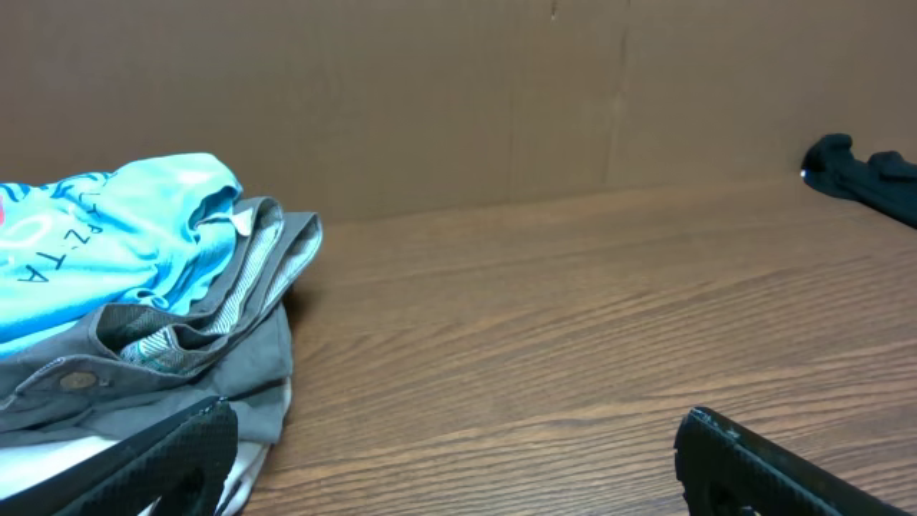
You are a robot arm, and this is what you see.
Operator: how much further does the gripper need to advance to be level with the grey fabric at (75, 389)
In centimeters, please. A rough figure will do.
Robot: around 11 cm
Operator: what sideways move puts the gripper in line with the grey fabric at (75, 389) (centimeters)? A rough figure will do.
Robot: 20 cm left
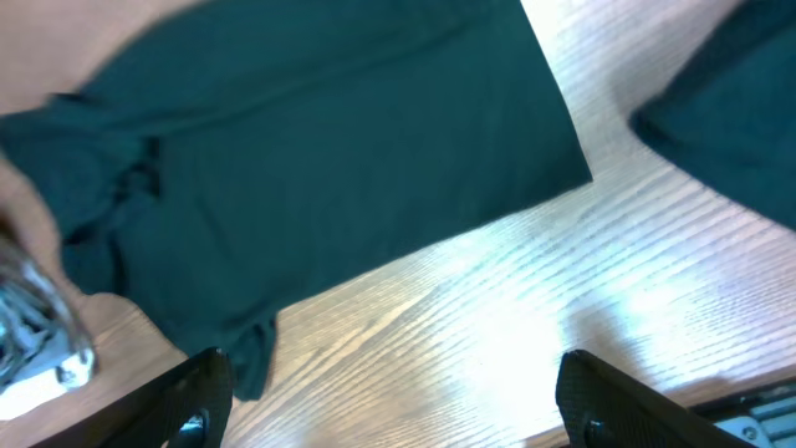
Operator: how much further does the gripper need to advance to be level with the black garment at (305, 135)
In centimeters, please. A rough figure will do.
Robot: around 31 cm
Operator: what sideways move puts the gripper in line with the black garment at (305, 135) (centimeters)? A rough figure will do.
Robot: 9 cm left
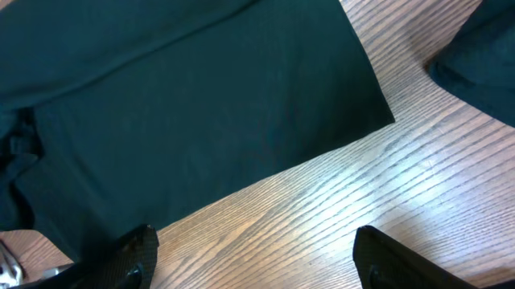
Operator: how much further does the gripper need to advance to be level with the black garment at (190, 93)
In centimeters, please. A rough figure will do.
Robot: around 21 cm
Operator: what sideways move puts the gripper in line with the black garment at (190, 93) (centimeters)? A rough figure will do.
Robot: 7 cm left
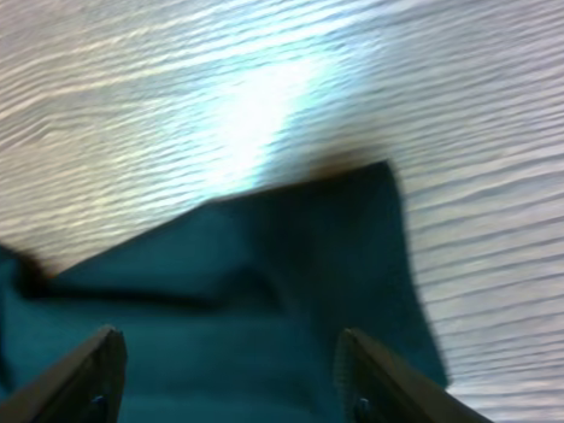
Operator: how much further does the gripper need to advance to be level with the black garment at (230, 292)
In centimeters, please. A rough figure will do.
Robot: around 12 cm
